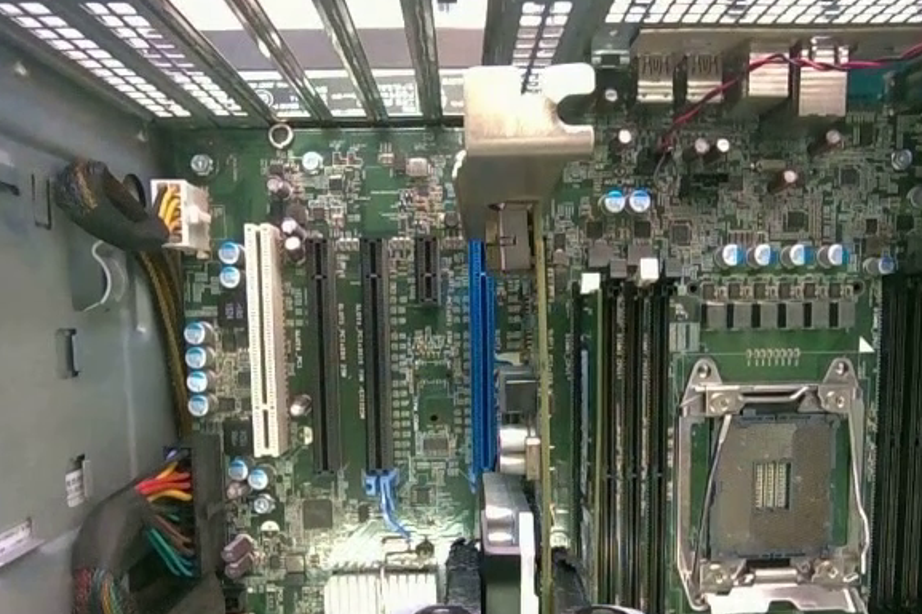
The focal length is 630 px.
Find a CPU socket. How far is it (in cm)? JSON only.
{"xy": [766, 466], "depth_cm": 25.2}
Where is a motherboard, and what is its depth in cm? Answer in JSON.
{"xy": [770, 301], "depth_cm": 24.7}
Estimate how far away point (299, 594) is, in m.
0.252
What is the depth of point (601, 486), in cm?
24.9
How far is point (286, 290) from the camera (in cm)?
24.1
